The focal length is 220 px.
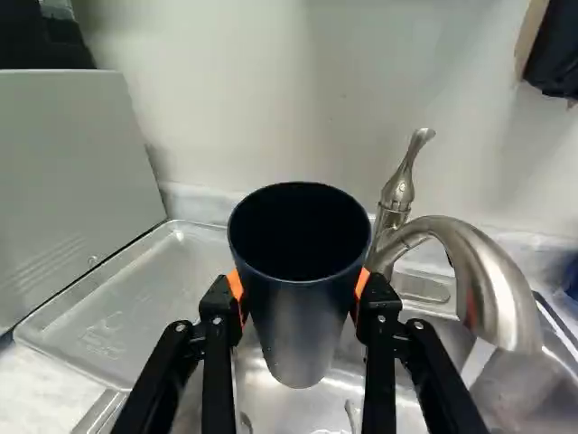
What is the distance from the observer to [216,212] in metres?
0.510

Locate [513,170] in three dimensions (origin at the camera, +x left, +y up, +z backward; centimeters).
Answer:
(-36.8, 9.5, -36.0)

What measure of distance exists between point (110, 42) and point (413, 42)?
1.752ft

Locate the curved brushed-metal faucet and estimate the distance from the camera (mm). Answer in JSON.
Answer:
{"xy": [487, 280], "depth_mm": 151}

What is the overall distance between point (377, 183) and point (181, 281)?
41.0 cm

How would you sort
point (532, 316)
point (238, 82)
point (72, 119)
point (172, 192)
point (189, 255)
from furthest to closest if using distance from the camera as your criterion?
point (172, 192) > point (189, 255) > point (238, 82) > point (72, 119) > point (532, 316)

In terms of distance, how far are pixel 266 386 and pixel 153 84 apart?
63.3 centimetres

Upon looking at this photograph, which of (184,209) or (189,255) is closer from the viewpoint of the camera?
(189,255)

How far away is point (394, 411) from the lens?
8.2 centimetres

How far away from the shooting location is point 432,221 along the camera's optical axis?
21.6 centimetres

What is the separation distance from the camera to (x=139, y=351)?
0.934 ft

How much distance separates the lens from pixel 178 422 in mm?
283

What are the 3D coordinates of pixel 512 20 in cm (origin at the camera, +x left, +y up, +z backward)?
(-29.1, 27.7, -27.1)

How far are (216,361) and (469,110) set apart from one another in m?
0.457

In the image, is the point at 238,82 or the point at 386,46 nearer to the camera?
the point at 386,46

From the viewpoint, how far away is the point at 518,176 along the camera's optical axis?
1.191ft

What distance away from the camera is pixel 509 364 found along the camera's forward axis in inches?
12.94

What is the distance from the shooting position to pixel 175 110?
0.434 meters
